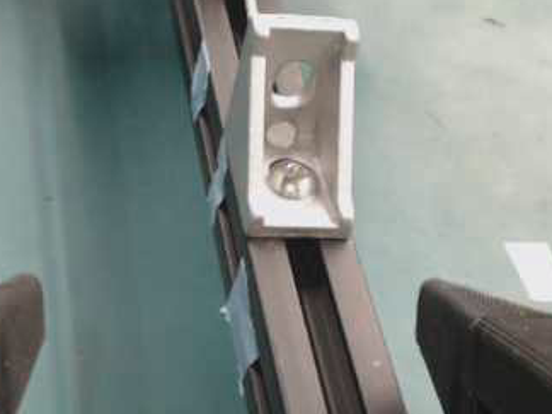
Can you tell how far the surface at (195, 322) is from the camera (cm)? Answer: About 21.9 cm from the camera.
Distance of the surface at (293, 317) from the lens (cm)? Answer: It's 17.6 cm away.
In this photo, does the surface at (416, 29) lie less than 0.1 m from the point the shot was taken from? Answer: Nope.
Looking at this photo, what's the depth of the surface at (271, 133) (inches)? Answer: I'd say 7.9 in.
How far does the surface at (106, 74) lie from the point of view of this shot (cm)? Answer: Its depth is about 27.2 cm.
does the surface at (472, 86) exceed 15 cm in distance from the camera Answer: Yep.
